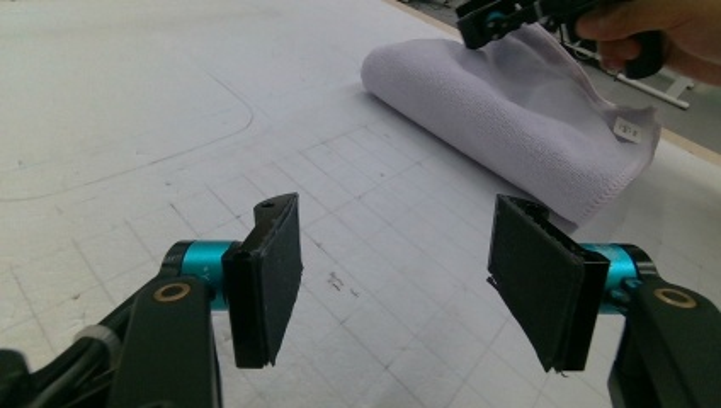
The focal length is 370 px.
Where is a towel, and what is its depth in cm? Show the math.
Pixel: (512, 111)
Endpoints: (423, 39), (637, 177)
Span in the image = sqrt((637 - 423)^2 + (177 - 39)^2) = 255 px
Actual span ≈ 16.6 cm
Depth = focal length * actual span / span in the image = 370 * 16.6 / 255 = 24.1 cm
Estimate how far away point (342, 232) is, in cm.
18.2
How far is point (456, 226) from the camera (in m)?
0.20
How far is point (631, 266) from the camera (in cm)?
7.3
